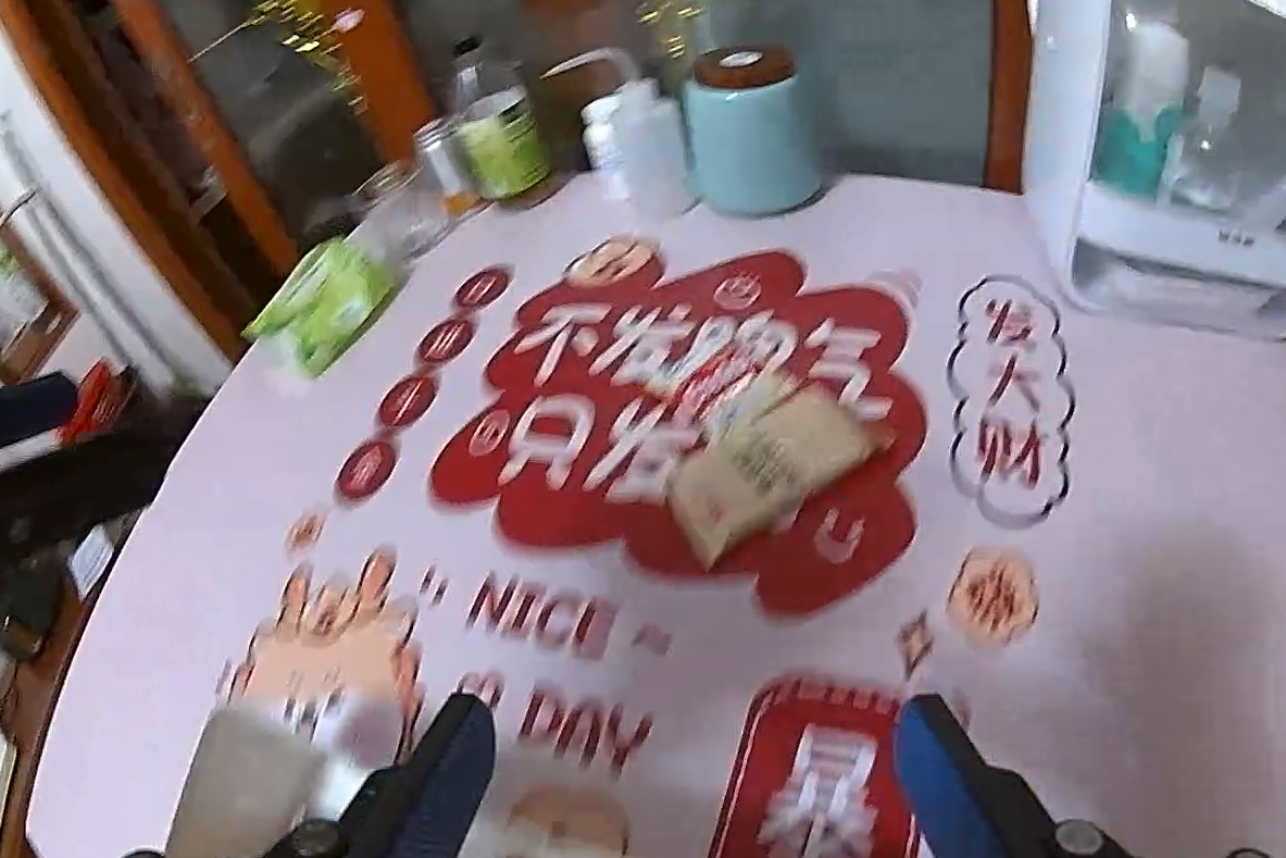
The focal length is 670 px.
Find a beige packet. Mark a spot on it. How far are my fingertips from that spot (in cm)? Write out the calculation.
Where the fingertips would meet: at (699, 708), depth ≈ 12.9 cm
Beige packet: at (778, 457), depth ≈ 38.3 cm
Ahead = object depth − fingertip depth = 38.3 − 12.9 = 25.4 cm
Right of the fingertips ≈ 4.8 cm
Down from the fingertips ≈ -7.6 cm
Distance = √(ahead² + right² + down²) = √(25.4² + 4.8² + (-7.6)²) = 26.9 cm
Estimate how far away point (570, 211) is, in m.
0.601
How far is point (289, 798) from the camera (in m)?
0.321
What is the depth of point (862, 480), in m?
0.382
